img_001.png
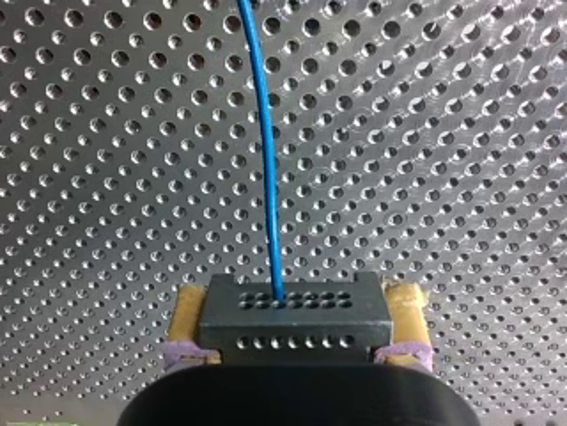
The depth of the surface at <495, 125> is 299 mm.
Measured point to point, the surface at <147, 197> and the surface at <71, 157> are 50 mm apart.
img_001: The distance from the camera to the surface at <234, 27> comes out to 277 mm.
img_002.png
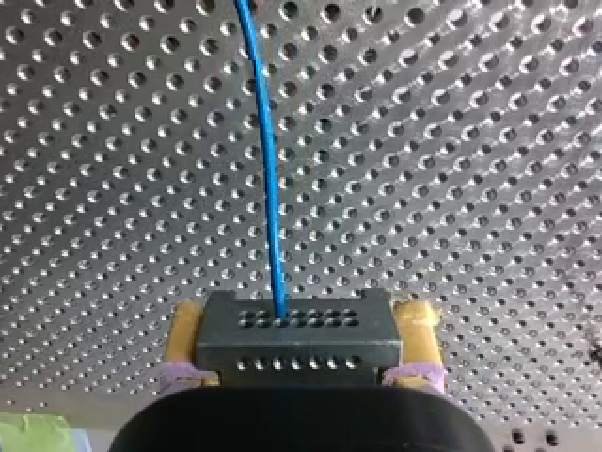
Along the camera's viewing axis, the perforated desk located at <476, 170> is 328 mm out.
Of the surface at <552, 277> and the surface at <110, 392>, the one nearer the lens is the surface at <552, 277>.
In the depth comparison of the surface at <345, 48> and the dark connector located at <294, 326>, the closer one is the dark connector located at <294, 326>.
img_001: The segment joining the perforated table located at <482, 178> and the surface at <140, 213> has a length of 216 mm.
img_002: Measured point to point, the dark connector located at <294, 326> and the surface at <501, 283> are 301 mm apart.
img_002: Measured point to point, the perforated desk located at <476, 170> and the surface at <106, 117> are 212 mm apart.
